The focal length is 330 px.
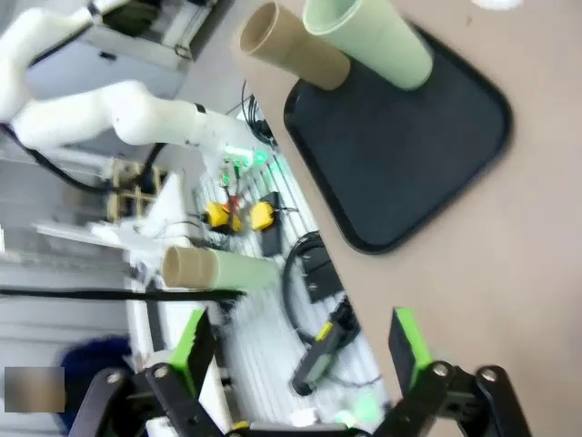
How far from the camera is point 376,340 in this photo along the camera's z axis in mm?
374

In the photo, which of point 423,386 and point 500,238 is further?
point 500,238

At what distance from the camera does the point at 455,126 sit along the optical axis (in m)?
0.325

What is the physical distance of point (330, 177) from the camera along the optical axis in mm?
472

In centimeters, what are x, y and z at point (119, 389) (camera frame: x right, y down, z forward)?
(-4.9, 4.8, 8.3)

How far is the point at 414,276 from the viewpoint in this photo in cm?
35.2

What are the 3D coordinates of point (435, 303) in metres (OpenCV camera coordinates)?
(0.166, 0.081, 0.326)

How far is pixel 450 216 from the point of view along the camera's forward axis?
0.325 meters

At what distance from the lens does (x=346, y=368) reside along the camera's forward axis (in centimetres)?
53.4

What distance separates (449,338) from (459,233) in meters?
0.111

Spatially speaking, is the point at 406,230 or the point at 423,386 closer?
the point at 423,386

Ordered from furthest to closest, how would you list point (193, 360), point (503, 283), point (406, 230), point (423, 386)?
1. point (406, 230)
2. point (503, 283)
3. point (193, 360)
4. point (423, 386)

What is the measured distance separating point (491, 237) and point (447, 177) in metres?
0.082

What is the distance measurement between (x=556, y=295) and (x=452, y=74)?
0.270 meters

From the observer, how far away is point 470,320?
0.291 m

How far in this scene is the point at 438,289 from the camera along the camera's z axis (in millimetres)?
325

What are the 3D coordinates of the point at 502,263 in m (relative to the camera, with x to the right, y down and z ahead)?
(0.216, 0.034, 0.273)

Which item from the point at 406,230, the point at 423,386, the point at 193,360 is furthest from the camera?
the point at 406,230

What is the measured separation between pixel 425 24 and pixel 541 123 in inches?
8.53

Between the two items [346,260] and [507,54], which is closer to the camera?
[507,54]

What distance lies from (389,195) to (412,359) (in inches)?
12.18

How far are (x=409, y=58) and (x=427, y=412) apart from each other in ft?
1.148

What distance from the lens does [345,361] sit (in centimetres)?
54.0
